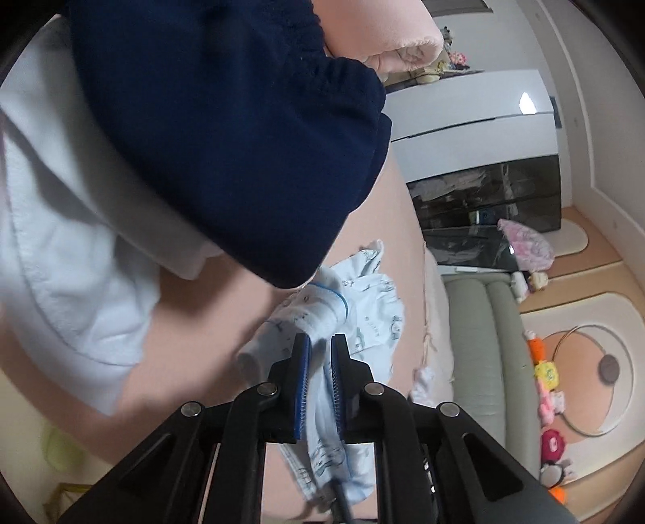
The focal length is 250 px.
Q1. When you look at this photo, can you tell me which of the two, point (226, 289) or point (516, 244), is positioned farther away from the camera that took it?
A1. point (516, 244)

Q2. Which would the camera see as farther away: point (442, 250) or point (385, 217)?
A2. point (442, 250)

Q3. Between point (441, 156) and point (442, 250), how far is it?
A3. 0.92 metres

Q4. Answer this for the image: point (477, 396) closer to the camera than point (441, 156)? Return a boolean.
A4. true

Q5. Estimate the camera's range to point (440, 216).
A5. 1.91 metres

